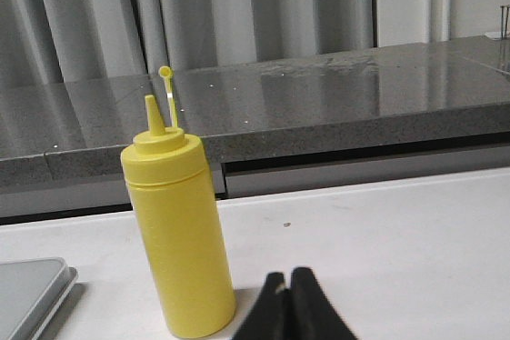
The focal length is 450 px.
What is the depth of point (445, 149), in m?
0.615
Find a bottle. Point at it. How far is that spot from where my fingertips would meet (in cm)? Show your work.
Where the fingertips would meet: at (299, 304), depth ≈ 11.7 cm
Bottle: at (166, 171), depth ≈ 31.3 cm
Forward = object depth - fingertip depth = 31.3 - 11.7 = 19.6 cm
Right of the fingertips ≈ -8.8 cm
Down from the fingertips ≈ -3.9 cm
Straight-line distance = sqrt(forward^2 + right^2 + down^2) = sqrt(19.6^2 + (-8.8)^2 + (-3.9)^2) = 21.8 cm
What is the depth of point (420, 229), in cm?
49.5
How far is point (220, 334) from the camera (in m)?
0.378
